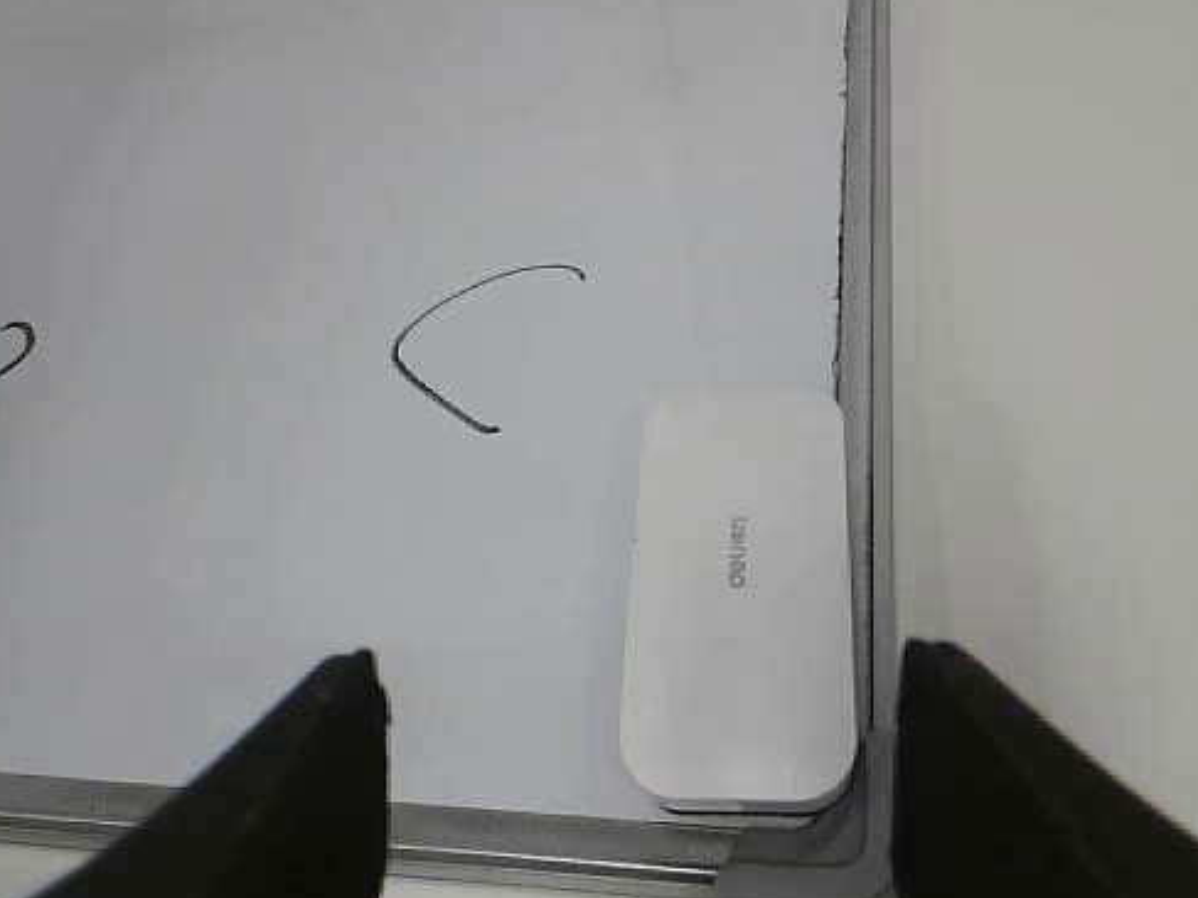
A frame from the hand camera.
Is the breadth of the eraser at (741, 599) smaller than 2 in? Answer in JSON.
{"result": false}
